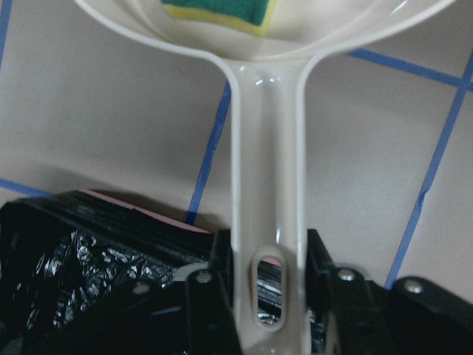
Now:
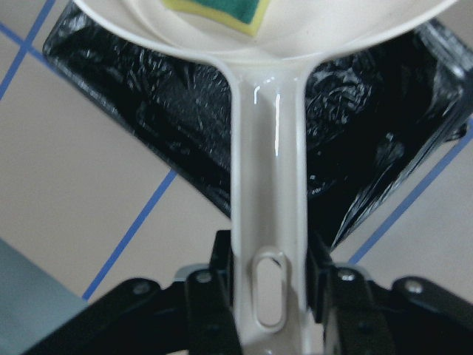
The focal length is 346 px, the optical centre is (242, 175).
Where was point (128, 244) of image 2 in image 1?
out of view
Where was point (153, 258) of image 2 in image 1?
out of view
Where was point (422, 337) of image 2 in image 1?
on the gripper
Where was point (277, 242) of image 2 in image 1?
moved
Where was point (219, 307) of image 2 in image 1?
on the gripper
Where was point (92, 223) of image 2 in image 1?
out of view
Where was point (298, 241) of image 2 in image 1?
moved
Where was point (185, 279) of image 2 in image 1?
on the gripper
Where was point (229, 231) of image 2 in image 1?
on the gripper
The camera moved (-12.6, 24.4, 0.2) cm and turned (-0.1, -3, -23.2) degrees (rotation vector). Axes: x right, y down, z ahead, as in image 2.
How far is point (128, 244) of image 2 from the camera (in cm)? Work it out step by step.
In image 1: out of view, so can't triangulate
Depth: about 43.8 cm
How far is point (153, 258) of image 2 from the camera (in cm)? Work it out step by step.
In image 1: out of view, so can't triangulate
Depth: about 43.7 cm
